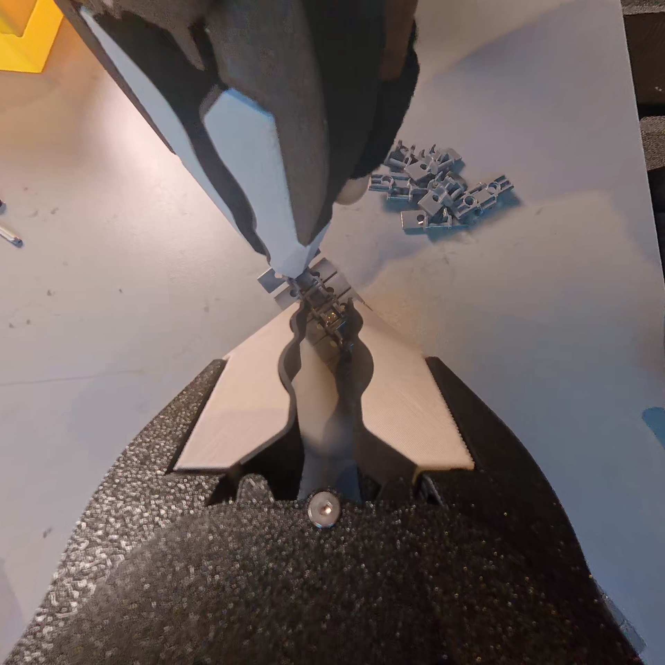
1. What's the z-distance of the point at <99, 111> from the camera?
7.4 in
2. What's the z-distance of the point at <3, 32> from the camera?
6.6 in
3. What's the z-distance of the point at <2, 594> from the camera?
5.4 in
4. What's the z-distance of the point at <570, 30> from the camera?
7.3 in
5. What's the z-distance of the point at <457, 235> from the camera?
6.4 in
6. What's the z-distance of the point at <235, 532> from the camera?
1.9 in
